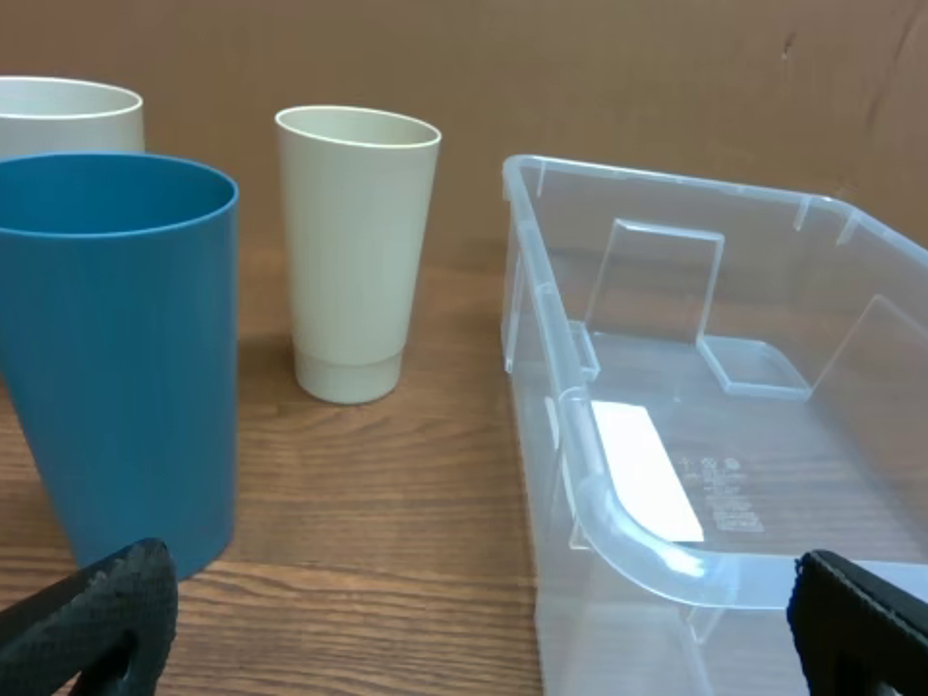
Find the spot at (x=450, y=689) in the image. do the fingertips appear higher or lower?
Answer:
higher
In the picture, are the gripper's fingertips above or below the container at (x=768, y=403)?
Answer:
below
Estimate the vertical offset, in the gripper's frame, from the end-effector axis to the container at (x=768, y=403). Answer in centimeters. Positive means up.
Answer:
-16.9
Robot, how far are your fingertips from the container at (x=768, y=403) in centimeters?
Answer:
42.6
